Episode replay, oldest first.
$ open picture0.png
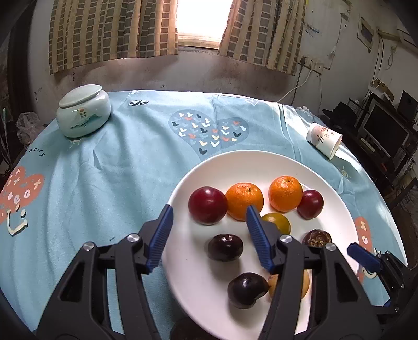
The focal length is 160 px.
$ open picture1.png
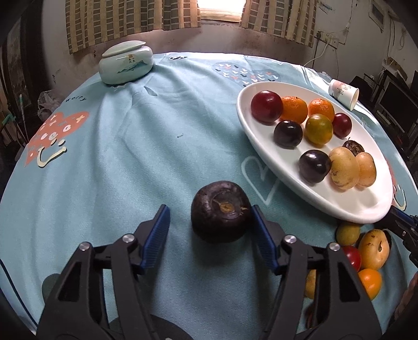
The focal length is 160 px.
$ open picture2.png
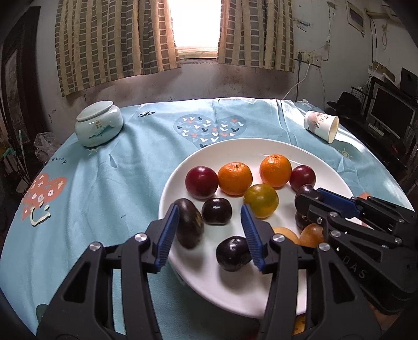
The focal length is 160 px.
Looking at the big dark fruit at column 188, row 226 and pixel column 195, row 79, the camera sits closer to the big dark fruit at column 188, row 226.
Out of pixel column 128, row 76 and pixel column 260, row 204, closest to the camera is pixel column 260, row 204.
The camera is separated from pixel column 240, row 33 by 61.9 cm.
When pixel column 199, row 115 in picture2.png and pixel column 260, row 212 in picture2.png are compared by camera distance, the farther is pixel column 199, row 115 in picture2.png.
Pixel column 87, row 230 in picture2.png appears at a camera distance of 15.8 cm.
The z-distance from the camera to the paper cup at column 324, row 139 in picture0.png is 30.2 cm.
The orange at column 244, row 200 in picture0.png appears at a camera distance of 16.2 cm.
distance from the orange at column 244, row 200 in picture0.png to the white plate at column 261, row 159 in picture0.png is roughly 9.6 cm
